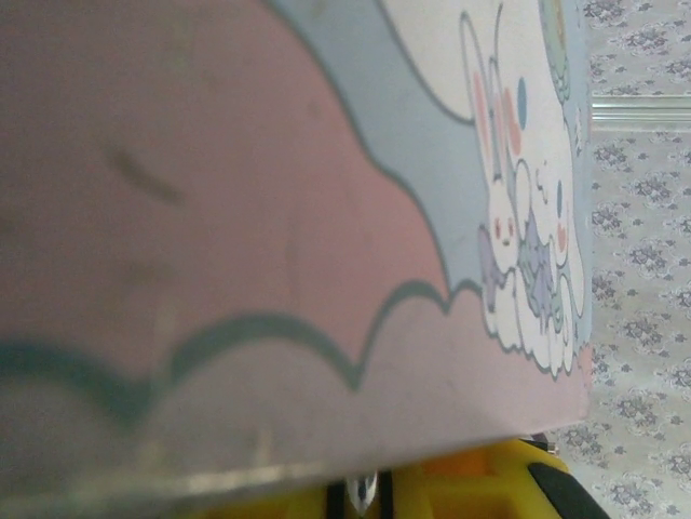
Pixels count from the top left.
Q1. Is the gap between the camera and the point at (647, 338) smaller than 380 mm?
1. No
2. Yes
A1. 1.

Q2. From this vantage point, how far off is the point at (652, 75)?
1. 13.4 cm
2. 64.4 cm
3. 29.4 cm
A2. 2.

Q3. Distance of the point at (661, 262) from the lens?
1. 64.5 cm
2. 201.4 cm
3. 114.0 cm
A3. 1.

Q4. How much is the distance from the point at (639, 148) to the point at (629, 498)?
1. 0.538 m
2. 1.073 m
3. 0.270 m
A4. 1.

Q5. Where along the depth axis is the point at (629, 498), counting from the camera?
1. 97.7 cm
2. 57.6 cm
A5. 2.

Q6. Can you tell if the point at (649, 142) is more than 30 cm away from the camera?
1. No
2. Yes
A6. 2.

